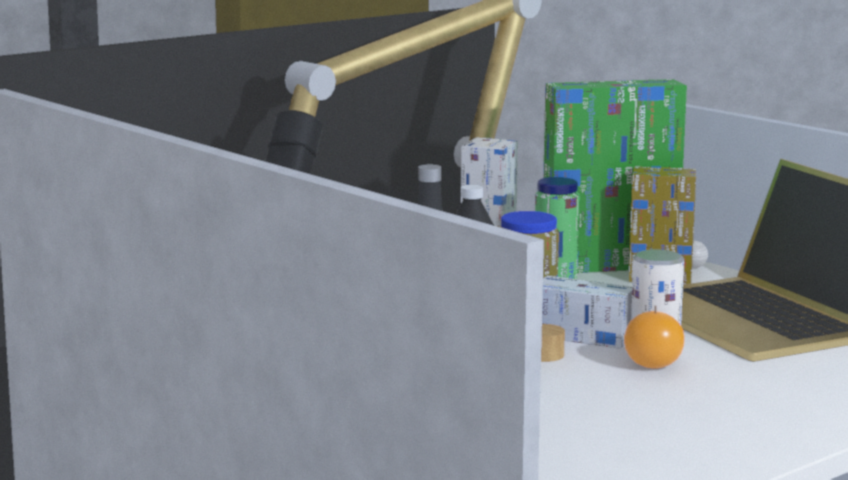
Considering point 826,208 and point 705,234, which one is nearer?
point 826,208

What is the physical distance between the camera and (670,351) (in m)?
2.13

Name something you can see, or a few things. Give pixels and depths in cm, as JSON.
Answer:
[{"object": "can", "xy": [657, 283], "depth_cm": 221.0}]

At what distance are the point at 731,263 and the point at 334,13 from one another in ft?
5.14

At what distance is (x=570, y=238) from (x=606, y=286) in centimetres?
24.4

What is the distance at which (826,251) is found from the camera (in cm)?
238.9

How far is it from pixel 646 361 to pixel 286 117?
0.69 m

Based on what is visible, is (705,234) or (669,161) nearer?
(669,161)

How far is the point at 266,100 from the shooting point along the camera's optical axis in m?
2.67

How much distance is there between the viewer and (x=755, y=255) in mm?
2514

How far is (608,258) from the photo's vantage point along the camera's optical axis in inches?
102.25

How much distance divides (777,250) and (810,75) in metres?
3.33

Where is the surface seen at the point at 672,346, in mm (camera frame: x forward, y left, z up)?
(2134, -313, -134)

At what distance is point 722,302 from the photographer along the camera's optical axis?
2407 millimetres

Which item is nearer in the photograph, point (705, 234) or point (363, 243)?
point (363, 243)

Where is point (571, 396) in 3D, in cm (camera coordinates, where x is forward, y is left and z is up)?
(206.5, -18.0, -19.1)

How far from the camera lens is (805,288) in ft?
7.89

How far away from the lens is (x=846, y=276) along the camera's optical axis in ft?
7.69
